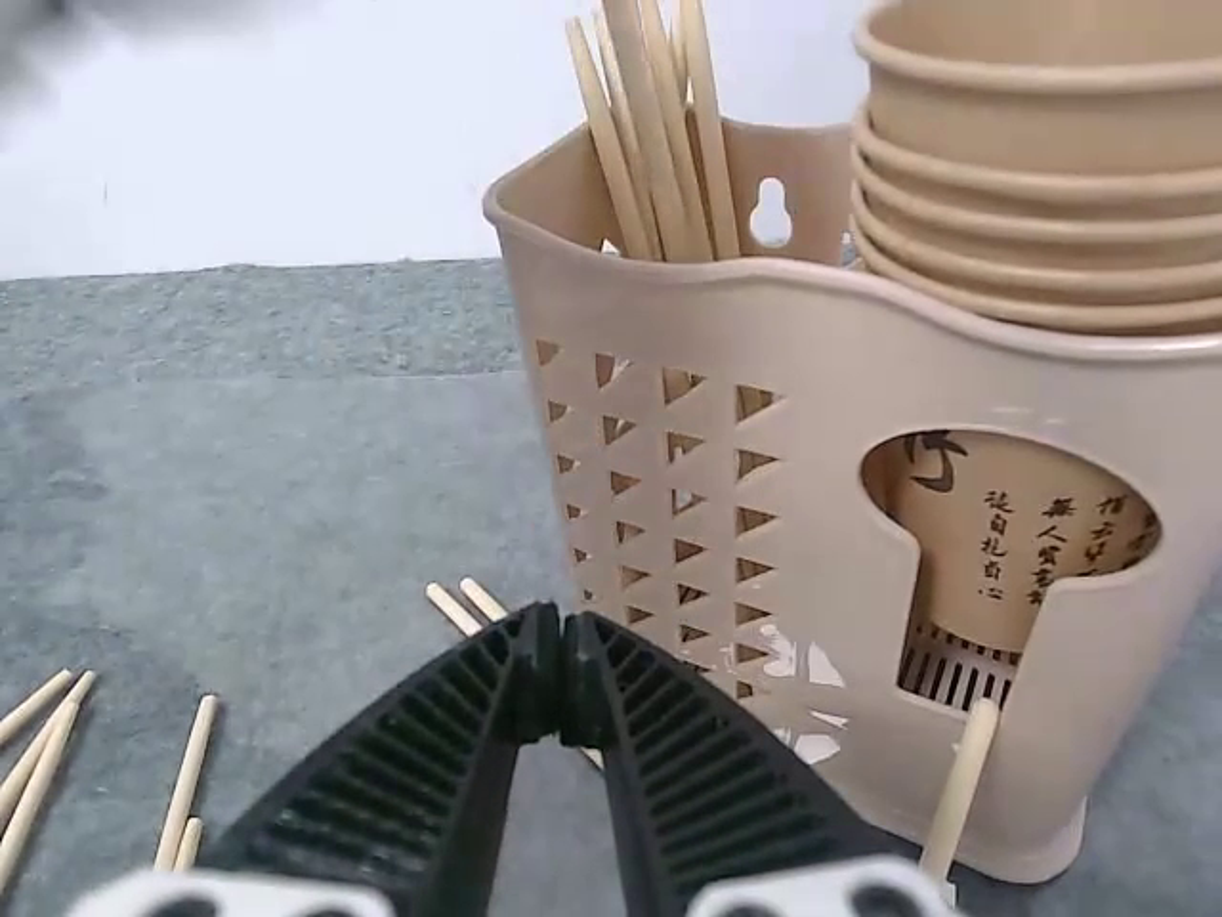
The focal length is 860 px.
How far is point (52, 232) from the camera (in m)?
0.53
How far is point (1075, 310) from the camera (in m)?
0.12
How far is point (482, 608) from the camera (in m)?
0.30
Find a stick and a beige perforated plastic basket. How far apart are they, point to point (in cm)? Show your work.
Stick: at (197, 744), depth ~ 27.2 cm
Beige perforated plastic basket: at (728, 533), depth ~ 18.2 cm
Gap across the image ~ 17.3 cm
Depth gap = 27.2 - 18.2 = 9.0 cm
Distance = sqrt(gap across the image**2 + depth gap**2) = sqrt(17.3**2 + 9.0**2) = 19.5 cm
